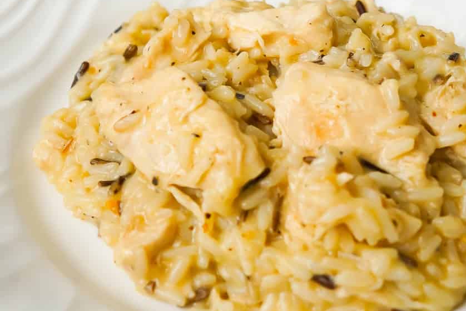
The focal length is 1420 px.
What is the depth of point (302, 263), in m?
0.36
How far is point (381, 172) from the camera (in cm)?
37.3
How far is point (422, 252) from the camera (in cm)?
36.4
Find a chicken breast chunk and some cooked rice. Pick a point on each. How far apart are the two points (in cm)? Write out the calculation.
Chicken breast chunk: pixel (179, 135), depth ~ 37.7 cm
Cooked rice: pixel (305, 202), depth ~ 36.3 cm
Difference in the image plane ~ 3.7 cm
Depth difference = 37.7 - 36.3 = 1.4 cm
Total distance = sqrt(difference in the image plane**2 + depth difference**2) = sqrt(3.7**2 + 1.4**2) = 4.0 cm
